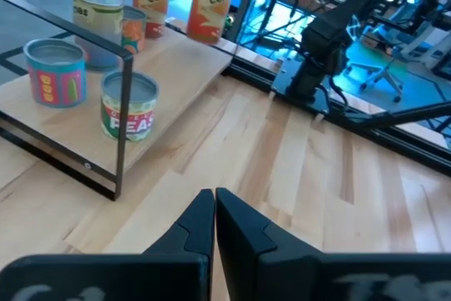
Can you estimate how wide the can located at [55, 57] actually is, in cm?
6.1 cm.
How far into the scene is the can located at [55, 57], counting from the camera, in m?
0.316 m.
